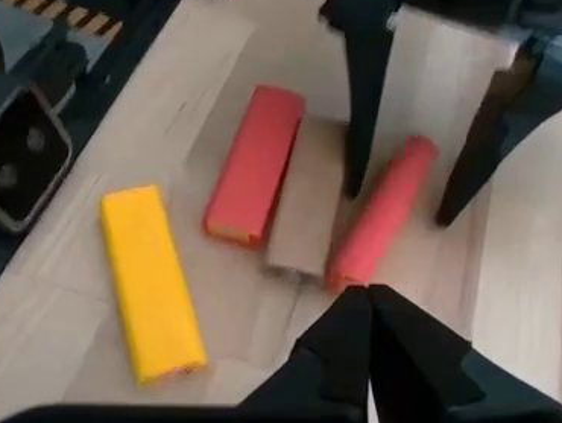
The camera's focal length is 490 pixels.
Looking at the image, does the tan block seen at [301, 215] sit to the right of the end effector? Return JSON.
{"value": false}
Looking at the image, does the yellow block seen at [152, 282] sit to the right of the end effector? Return JSON.
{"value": false}
how much further does the gripper need to advance to be level with the tan block seen at [301, 215]
Answer in cm. Return JSON.
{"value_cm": 9.3}
Along the approach vector, what's the offset from the TCP to the yellow block seen at [152, 282] (cm)? Return JSON.
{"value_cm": 6.2}
